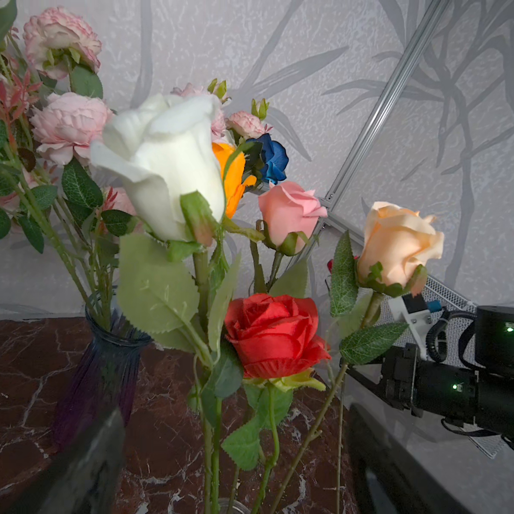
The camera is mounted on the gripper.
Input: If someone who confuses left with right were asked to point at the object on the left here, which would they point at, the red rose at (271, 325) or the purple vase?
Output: The red rose
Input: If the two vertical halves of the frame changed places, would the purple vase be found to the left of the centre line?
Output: No
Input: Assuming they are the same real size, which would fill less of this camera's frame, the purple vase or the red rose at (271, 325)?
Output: The purple vase
